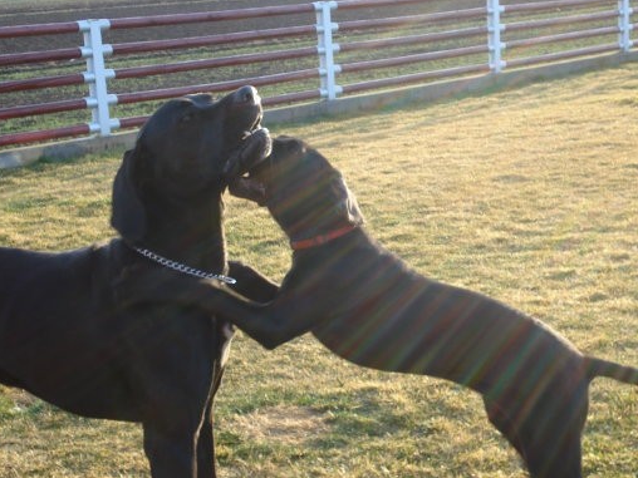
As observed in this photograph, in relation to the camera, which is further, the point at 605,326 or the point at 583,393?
the point at 605,326

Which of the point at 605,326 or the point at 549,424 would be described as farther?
the point at 605,326

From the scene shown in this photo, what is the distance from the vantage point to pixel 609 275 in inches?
249

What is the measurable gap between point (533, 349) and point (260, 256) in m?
3.70

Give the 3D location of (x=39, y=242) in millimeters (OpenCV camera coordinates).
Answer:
(-1869, 25, 7528)

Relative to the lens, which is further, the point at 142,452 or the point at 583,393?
the point at 142,452

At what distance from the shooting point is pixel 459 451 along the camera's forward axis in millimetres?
4287

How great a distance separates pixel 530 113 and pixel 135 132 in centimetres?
444

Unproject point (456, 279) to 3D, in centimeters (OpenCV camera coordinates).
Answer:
(78, 23, 636)

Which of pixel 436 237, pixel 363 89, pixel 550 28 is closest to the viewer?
pixel 436 237

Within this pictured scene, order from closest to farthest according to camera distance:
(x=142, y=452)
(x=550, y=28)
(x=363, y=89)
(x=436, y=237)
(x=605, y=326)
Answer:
1. (x=142, y=452)
2. (x=605, y=326)
3. (x=436, y=237)
4. (x=363, y=89)
5. (x=550, y=28)

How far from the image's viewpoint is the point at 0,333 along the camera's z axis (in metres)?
3.40

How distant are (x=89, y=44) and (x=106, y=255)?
865 cm

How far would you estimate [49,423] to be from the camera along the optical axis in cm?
479

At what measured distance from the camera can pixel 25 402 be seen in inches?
198

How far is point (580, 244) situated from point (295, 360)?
8.20 ft

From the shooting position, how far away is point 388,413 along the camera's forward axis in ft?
15.3

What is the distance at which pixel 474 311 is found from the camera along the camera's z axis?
3.54 m

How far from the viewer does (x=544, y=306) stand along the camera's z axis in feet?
19.1

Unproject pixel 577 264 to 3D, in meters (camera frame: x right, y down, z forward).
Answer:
(1.52, 0.15, 6.58)

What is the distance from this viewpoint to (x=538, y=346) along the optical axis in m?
3.43

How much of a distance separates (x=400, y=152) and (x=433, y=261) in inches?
154

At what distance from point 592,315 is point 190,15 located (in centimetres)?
798
